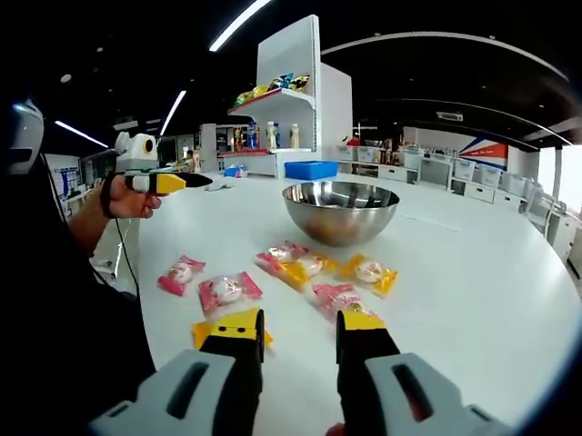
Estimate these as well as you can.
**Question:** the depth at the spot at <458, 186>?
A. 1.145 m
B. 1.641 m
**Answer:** B

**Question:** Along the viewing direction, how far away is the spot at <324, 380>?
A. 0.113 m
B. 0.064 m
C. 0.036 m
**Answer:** A

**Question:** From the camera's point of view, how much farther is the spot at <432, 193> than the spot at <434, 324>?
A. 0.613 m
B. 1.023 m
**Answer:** A

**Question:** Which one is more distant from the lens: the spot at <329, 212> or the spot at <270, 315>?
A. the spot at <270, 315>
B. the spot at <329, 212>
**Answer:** B

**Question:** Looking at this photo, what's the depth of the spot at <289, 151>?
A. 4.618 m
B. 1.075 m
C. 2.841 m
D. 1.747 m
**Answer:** B

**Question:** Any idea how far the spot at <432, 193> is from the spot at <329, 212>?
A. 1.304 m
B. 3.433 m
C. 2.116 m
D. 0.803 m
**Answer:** D

